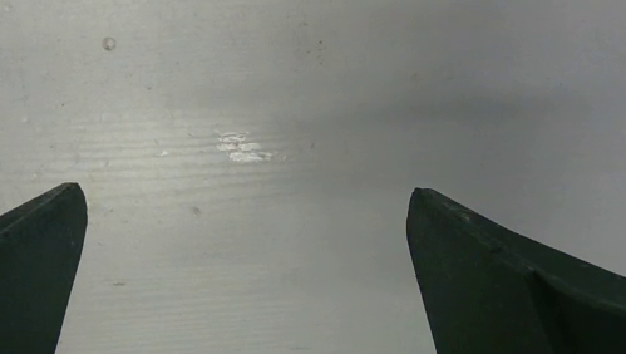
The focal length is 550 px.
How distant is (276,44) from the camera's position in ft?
0.760

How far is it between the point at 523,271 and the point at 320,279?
0.602ft

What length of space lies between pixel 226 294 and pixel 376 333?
7.7 cm

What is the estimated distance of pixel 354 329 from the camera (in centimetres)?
28.0

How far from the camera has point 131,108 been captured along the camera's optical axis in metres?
0.239

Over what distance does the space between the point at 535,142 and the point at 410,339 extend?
0.112 meters

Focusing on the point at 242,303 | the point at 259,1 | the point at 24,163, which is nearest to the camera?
the point at 259,1

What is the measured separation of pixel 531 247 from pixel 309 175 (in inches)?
6.05

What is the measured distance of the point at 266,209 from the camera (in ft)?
0.844

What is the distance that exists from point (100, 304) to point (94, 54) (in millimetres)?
127

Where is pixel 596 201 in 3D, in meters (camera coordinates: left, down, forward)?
(-0.126, 0.010, 0.260)

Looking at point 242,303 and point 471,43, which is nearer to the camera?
point 471,43

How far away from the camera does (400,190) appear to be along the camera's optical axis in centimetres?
25.6

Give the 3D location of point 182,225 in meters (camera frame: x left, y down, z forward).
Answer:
(0.063, 0.023, 0.259)

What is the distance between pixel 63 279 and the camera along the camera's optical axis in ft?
0.421

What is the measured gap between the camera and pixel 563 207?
0.854 feet

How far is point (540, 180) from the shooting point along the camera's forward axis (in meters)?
0.256

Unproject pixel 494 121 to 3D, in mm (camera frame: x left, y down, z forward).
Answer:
(-79, -25, 246)

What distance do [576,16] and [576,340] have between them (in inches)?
7.55

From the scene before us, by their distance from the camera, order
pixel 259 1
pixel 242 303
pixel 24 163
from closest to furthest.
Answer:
pixel 259 1 → pixel 24 163 → pixel 242 303

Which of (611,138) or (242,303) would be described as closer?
(611,138)

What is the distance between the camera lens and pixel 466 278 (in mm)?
114
